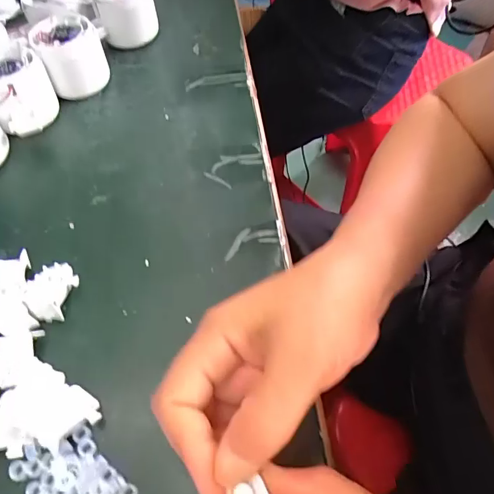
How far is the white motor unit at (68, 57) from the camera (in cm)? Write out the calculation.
Endpoints: (53, 15), (95, 94)
True span: about 8.1 cm
Span in pixels = sqrt((95 - 53)^2 + (94 - 15)^2) = 89 px
Focal length: about 440 px
Depth = focal length * true span / span in pixels = 440 * 8.1 / 89 = 40.0 cm
